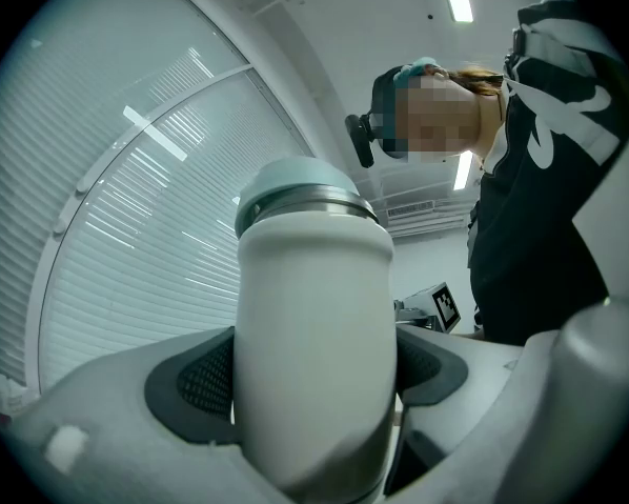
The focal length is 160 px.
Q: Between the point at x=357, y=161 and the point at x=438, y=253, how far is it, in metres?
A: 2.28 m.
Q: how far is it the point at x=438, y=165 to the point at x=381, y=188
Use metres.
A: 1.07 m.
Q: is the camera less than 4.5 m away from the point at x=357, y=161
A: Yes.
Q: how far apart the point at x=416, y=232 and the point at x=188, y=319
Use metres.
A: 3.29 m.
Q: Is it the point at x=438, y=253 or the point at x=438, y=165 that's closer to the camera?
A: The point at x=438, y=165.
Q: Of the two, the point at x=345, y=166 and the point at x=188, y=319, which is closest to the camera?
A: The point at x=188, y=319.
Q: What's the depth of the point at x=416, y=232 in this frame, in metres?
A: 2.68 m.
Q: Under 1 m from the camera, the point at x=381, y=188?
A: No.
